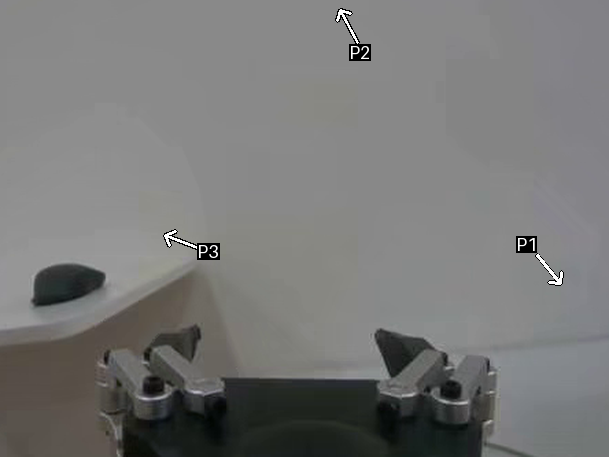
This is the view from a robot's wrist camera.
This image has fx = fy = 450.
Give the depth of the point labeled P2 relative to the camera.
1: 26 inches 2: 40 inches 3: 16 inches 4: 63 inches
1
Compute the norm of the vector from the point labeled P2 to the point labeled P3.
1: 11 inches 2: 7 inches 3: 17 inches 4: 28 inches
3
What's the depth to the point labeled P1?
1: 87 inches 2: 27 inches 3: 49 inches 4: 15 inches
2
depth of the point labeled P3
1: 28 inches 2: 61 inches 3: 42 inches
1
